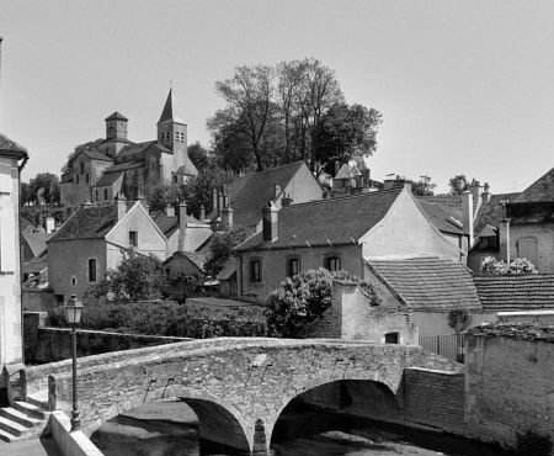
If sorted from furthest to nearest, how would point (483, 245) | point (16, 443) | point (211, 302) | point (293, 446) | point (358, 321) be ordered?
point (483, 245) → point (211, 302) → point (358, 321) → point (293, 446) → point (16, 443)

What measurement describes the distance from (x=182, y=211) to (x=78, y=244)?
8.12 meters

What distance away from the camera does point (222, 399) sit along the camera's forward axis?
64.2 ft

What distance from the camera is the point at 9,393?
1745cm

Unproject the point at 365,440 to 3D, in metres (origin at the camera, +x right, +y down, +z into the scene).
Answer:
(2.76, 6.66, 22.65)

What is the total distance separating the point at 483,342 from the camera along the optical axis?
72.7 feet

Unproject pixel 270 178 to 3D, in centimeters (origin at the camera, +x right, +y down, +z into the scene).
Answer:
(-56, -375, 5599)

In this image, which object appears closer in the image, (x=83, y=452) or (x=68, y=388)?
(x=83, y=452)

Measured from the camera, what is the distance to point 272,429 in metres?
22.3

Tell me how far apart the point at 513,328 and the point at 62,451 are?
45.2 ft

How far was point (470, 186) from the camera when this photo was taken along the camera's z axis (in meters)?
50.1

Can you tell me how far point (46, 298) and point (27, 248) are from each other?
13392 mm

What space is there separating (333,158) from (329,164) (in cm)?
118

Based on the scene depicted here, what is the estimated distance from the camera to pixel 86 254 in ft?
142

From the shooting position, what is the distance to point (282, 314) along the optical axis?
26.9 metres

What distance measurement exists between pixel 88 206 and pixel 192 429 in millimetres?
27716

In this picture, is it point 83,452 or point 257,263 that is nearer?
point 83,452

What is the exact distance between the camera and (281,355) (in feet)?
69.3

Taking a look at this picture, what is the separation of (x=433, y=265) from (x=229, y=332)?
8750 mm

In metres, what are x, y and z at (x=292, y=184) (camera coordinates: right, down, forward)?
(1.07, -3.12, 53.48)

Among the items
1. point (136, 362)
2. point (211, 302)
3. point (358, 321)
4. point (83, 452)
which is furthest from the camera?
point (211, 302)

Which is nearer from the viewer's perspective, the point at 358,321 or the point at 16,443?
the point at 16,443

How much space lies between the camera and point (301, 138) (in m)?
67.0
